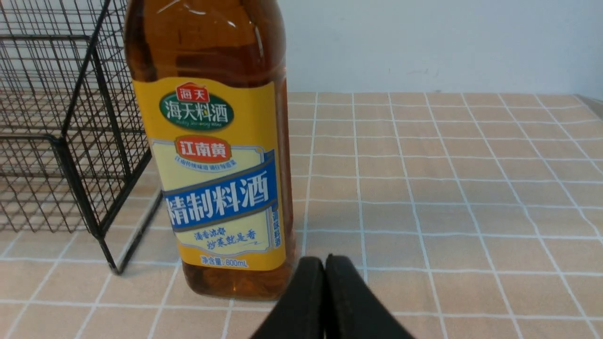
Who is nearer to the camera, point (x=441, y=160) or point (x=508, y=295)? Return JSON. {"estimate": "point (x=508, y=295)"}
Who is nearer to the camera, point (x=501, y=112) or the bottle seen at (x=212, y=155)? Return JSON. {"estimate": "bottle seen at (x=212, y=155)"}
Who is nearer to the camera, point (x=347, y=16) or point (x=319, y=199)? Return JSON. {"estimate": "point (x=319, y=199)"}
